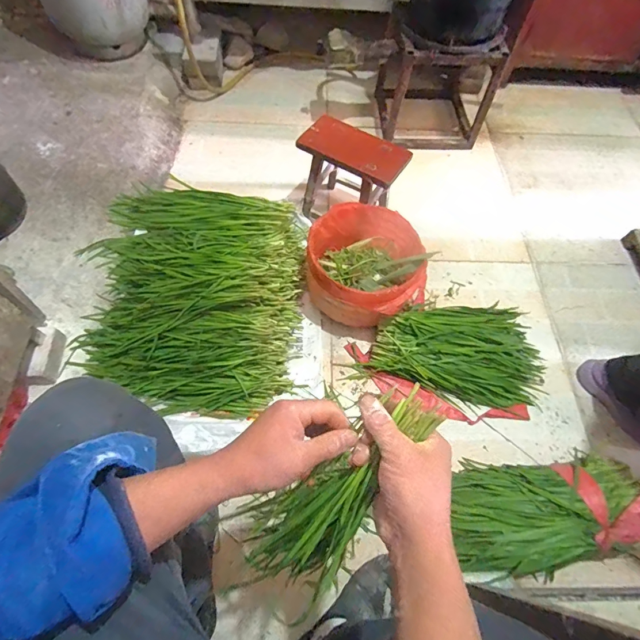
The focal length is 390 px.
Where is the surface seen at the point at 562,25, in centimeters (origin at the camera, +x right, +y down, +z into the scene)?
(84.3, -102.6, 134.8)

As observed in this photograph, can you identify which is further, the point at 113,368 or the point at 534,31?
the point at 534,31

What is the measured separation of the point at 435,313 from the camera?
0.991 meters

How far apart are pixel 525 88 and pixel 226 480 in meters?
1.808

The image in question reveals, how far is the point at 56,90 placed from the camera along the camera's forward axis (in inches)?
52.30

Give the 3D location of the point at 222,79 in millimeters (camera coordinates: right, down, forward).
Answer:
(-379, -934, 1503)

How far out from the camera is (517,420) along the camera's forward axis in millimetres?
914

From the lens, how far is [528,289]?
1094 mm

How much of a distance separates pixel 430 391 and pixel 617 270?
0.694 m

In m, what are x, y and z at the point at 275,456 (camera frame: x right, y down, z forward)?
(-0.041, 0.127, 0.358)

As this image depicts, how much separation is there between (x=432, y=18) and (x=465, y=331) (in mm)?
877

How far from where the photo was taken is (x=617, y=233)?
118.2 cm

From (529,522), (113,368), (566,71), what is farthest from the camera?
(566,71)

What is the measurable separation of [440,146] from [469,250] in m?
0.447

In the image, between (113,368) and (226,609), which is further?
(113,368)

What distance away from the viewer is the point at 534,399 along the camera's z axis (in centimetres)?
94.2

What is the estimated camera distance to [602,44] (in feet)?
4.523

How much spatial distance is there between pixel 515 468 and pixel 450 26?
114.8cm

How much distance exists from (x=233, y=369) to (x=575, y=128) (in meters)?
1.533

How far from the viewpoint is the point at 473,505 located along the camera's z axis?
763mm

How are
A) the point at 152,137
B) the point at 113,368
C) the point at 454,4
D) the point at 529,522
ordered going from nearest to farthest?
the point at 529,522
the point at 113,368
the point at 454,4
the point at 152,137

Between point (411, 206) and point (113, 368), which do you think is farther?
point (411, 206)

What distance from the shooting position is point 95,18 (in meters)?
1.247
